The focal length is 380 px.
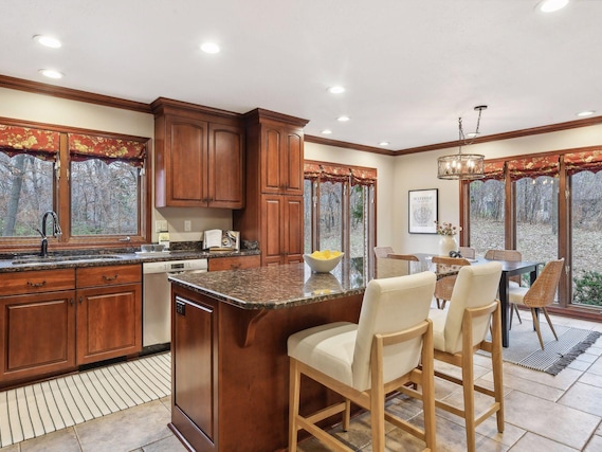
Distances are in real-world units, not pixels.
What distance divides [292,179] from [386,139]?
1.91m

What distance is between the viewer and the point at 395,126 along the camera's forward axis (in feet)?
16.2

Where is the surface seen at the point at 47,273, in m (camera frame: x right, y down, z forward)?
(-1.96, 0.37, 2.94)

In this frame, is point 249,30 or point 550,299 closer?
point 249,30

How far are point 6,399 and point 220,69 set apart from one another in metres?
2.92

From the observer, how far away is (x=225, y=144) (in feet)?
14.2

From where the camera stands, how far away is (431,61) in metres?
2.97

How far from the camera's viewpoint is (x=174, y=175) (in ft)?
12.9

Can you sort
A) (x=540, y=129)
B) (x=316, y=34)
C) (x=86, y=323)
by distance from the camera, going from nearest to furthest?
(x=316, y=34) → (x=86, y=323) → (x=540, y=129)

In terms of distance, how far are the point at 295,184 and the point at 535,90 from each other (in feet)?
8.61

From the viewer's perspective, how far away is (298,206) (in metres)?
4.70

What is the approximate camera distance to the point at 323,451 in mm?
2075

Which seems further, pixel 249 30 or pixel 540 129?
pixel 540 129

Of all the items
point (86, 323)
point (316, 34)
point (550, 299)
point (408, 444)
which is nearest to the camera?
point (408, 444)

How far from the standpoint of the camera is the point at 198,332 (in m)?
1.96

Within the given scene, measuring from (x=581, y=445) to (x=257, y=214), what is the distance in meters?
3.29

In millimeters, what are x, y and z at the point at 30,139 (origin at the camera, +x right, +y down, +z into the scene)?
(-2401, -769, 3367)

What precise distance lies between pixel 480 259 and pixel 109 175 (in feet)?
13.7

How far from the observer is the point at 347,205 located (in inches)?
239

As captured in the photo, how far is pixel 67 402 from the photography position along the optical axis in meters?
2.64

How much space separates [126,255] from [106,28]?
2081 mm

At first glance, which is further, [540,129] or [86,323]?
[540,129]

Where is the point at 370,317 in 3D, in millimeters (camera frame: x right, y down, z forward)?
(287, 374, 1566)
